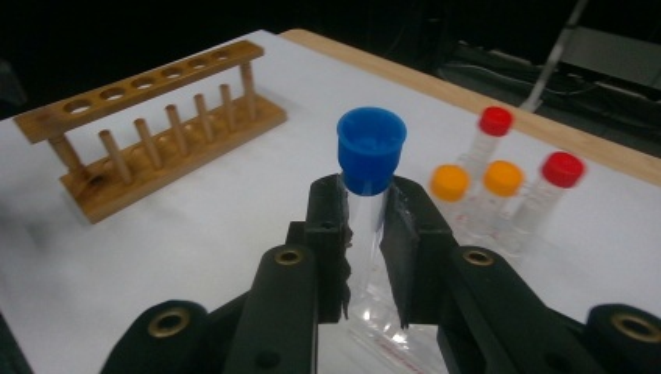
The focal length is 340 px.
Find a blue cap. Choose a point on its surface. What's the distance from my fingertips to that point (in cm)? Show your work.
Where the fingertips would meet: pixel (356, 206), depth ≈ 11.2 cm
Blue cap: pixel (370, 127), depth ≈ 6.9 cm
Forward = object depth − fingertip depth = 6.9 − 11.2 = -4.3 cm
Right of the fingertips ≈ -0.1 cm
Down from the fingertips ≈ -1.9 cm
Total distance = √(forward² + right² + down²) = √((-4.3)² + (-0.1)² + (-1.9)²) = 4.7 cm
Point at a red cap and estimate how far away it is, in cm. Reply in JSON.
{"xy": [563, 167], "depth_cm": 19.0}
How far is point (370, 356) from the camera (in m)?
0.235
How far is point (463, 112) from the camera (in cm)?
46.3
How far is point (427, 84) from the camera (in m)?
0.552
